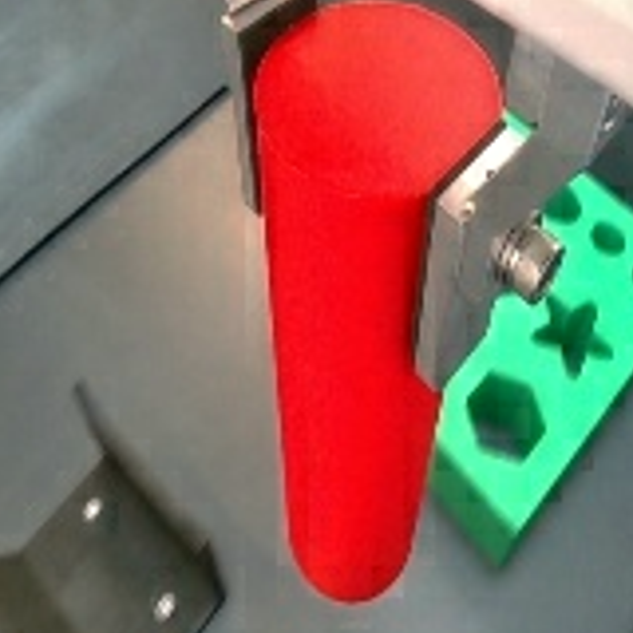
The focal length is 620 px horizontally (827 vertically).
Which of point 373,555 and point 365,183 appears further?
point 373,555

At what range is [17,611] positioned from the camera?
0.366m

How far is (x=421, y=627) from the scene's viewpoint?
1.263ft

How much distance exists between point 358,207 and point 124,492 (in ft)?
1.169

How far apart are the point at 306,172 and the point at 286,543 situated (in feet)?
1.065

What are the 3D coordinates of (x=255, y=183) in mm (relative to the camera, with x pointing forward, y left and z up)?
(144, 14, 23)

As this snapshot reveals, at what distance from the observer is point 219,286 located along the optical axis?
515 mm

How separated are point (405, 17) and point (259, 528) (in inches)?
12.89

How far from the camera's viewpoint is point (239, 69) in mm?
133

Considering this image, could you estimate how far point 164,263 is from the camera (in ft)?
1.731

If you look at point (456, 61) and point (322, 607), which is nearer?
point (456, 61)

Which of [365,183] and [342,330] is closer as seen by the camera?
[365,183]

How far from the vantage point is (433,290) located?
4.66 inches

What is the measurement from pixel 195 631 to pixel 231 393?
0.450 ft

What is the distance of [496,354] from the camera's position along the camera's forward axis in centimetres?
42.2

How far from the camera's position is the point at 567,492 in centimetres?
42.7

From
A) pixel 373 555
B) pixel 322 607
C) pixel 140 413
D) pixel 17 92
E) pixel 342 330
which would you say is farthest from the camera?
pixel 17 92

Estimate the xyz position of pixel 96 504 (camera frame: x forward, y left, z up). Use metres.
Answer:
(0.414, 0.149, -0.096)

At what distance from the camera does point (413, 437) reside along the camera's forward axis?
0.528 feet

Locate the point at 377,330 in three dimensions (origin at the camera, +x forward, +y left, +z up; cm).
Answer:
(13.1, -1.3, -0.2)

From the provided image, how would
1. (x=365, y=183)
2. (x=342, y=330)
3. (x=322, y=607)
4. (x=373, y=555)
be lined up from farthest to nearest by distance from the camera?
1. (x=322, y=607)
2. (x=373, y=555)
3. (x=342, y=330)
4. (x=365, y=183)

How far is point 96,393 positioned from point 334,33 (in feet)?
1.265

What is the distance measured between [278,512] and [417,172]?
0.336 m
